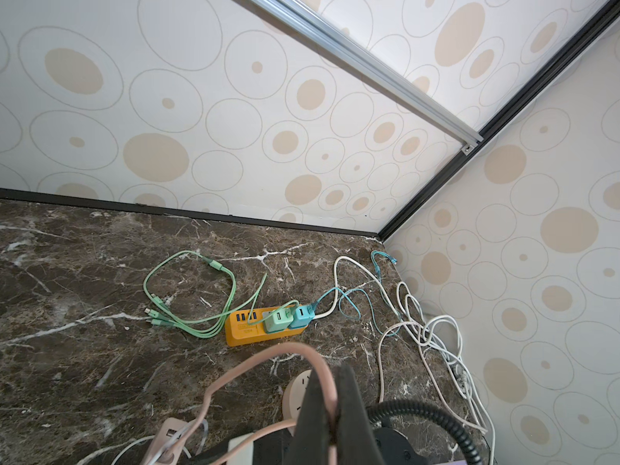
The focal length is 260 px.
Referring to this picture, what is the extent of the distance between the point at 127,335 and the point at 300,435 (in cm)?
45.3

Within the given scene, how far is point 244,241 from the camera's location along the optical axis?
0.632 meters

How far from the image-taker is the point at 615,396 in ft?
1.642

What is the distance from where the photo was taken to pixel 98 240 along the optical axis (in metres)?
0.476

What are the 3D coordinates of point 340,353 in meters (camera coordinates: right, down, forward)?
(0.069, 0.252, 0.575)

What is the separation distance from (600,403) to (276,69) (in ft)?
3.044

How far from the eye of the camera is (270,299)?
573mm

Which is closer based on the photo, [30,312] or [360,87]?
[30,312]

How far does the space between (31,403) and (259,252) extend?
0.394 m

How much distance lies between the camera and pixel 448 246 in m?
0.814

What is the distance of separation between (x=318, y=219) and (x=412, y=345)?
43.9cm

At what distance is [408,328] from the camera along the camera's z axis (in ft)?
2.423

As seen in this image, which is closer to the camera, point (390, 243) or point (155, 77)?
point (155, 77)

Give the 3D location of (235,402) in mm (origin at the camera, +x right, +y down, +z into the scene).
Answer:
(-116, 254, 426)

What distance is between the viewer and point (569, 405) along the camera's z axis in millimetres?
556

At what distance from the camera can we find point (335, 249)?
785 mm

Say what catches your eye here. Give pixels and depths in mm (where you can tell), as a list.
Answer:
- pink cable [243,366]
- orange power strip [251,332]: 476 mm
- round socket [295,396]

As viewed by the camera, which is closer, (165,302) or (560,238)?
(165,302)
